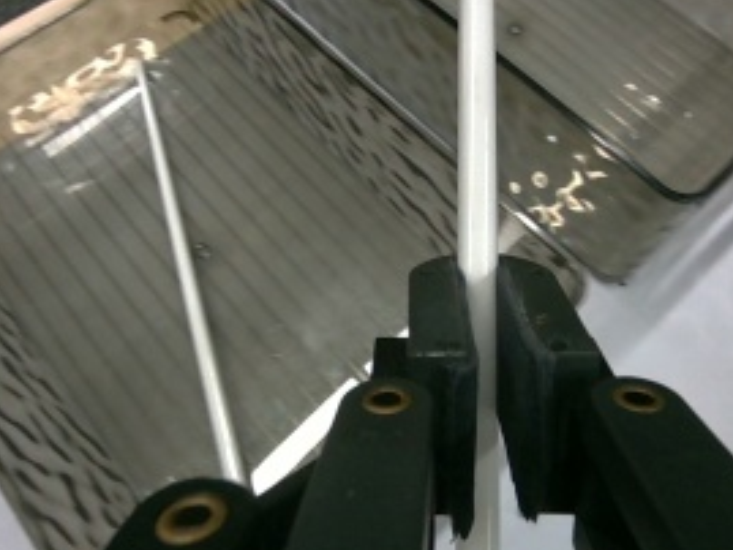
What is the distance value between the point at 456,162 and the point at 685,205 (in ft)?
0.237

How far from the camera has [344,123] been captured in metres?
0.243

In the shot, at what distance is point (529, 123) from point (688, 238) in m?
0.099

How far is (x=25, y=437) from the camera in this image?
18.7 cm

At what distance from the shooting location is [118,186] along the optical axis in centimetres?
28.1

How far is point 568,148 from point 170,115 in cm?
19.2

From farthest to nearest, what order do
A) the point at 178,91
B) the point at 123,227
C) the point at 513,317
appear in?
the point at 178,91 > the point at 123,227 > the point at 513,317

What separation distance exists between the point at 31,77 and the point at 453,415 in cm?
30.4

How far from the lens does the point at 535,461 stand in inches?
2.90

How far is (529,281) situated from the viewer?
9.3 cm

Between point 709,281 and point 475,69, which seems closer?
point 475,69

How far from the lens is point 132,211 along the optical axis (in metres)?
0.275

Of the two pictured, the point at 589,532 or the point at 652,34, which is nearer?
the point at 589,532

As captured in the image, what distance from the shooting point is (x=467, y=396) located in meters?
0.075

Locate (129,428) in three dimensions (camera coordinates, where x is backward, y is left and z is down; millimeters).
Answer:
(-237, 90, 59)

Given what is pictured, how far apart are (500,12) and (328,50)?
13.9 cm

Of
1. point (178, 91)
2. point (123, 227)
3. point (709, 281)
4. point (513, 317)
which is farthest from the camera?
point (178, 91)

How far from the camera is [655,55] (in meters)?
0.286

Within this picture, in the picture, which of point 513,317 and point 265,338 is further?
point 265,338

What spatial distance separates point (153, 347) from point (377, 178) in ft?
0.376

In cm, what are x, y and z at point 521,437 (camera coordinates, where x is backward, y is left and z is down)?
(-8.0, -2.1, 2.2)

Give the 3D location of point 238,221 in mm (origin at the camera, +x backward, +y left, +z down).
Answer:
(-268, 55, -24)

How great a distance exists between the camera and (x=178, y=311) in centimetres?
25.4
